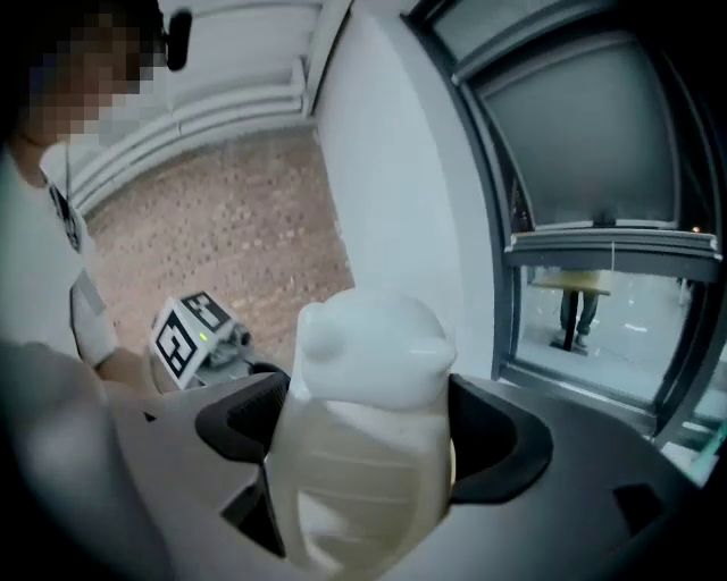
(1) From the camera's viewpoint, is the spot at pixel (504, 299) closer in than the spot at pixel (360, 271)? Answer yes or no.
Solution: yes
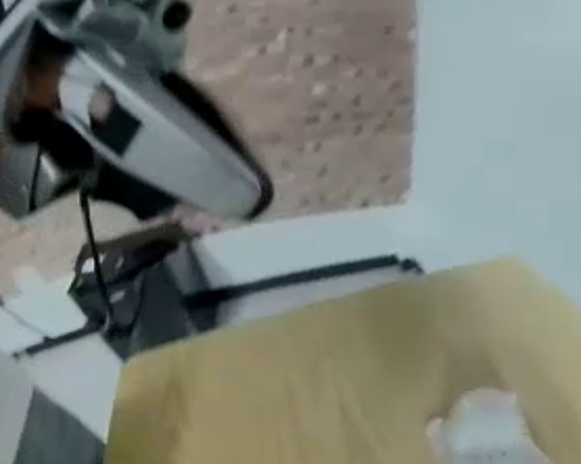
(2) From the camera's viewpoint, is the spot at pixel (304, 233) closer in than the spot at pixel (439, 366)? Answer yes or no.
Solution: no
